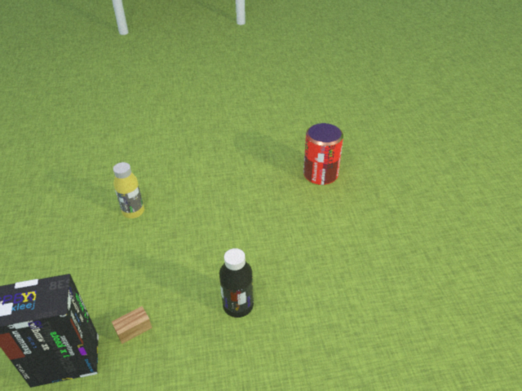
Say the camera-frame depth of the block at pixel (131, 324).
Close to 73.6 cm.
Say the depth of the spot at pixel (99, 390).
Close to 69.0 cm.
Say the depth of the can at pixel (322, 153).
Close to 94.4 cm.
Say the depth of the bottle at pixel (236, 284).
Close to 71.6 cm.
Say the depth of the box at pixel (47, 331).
Close to 61.4 cm.
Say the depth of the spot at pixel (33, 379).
Close to 68.0 cm.
